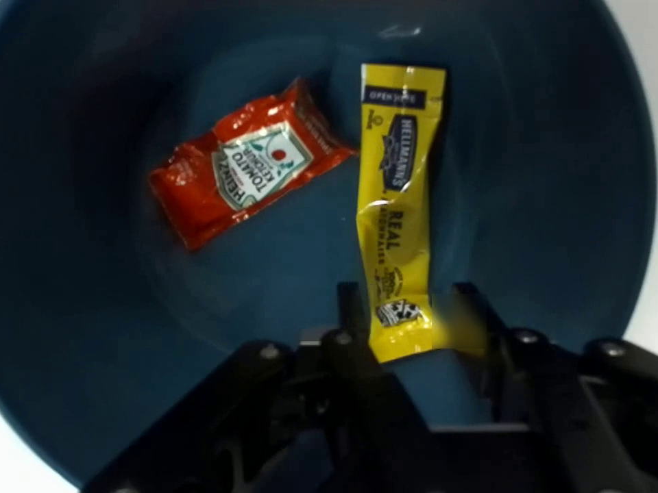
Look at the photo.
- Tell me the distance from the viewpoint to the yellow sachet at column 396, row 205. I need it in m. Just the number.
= 0.179
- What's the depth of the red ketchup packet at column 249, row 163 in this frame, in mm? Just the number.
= 169
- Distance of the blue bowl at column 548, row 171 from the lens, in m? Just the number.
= 0.160
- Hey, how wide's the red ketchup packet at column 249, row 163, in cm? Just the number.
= 3.4
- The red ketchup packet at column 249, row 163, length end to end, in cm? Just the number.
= 6.1
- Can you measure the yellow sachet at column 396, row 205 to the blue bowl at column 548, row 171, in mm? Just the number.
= 50
